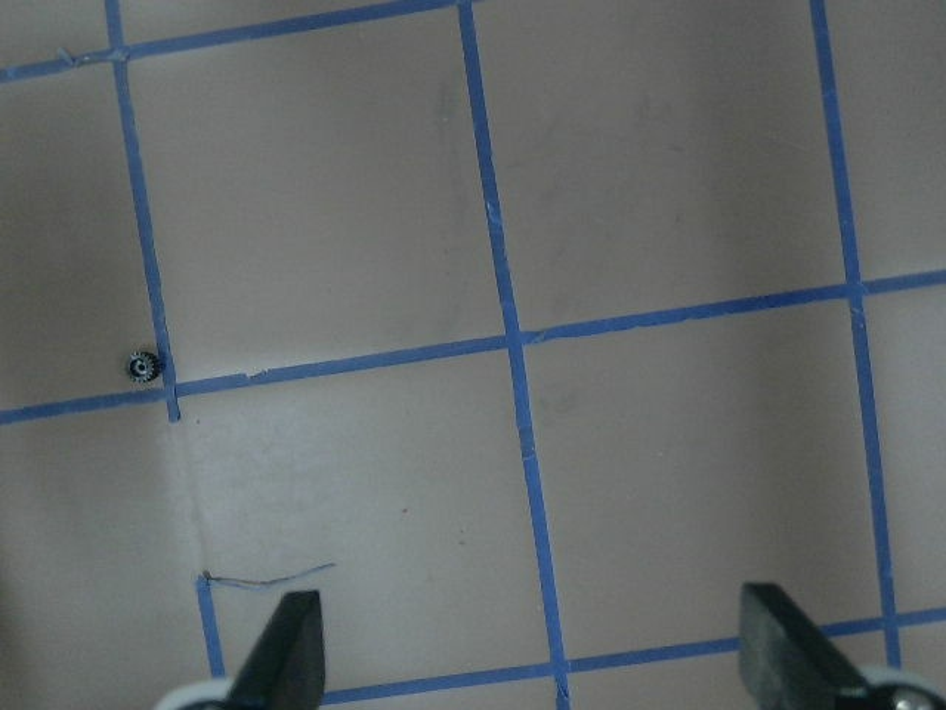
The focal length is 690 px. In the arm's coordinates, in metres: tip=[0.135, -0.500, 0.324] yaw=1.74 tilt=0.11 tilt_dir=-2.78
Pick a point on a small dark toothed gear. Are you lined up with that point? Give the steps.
Small dark toothed gear: pixel (142, 369)
Where the gripper would land: (505, 434)
Error right in the picture ~ -0.255 m
Error up in the picture ~ 0.052 m
Picture right, in the arm's axes = (cos(yaw), sin(yaw)) = (cos(1.74), sin(1.74)) = (-0.168, 0.986)
Picture up, in the arm's axes = (-sin(yaw), cos(yaw)) = (-0.986, -0.168)
Move = error right * picture right + error up * picture up = -0.255 * (-0.168, 0.986) + 0.052 * (-0.986, -0.168) = (-0.008, -0.260) m
New position = tip + move = (0.135, -0.500) + (-0.008, -0.260) = (0.127, -0.760) m
Length of the move = sqrt((-0.008)**2 + (-0.260)**2) = 0.260 m
Lined up (within 0.02 m)? 0.260 >= 0.02, so no
